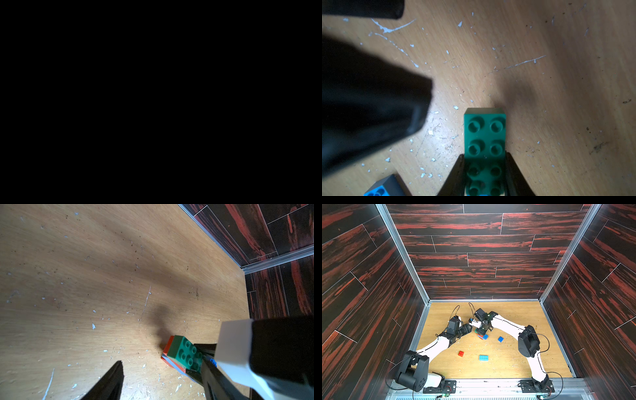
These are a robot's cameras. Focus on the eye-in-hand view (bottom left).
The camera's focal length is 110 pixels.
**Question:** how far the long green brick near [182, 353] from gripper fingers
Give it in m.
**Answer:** 0.076

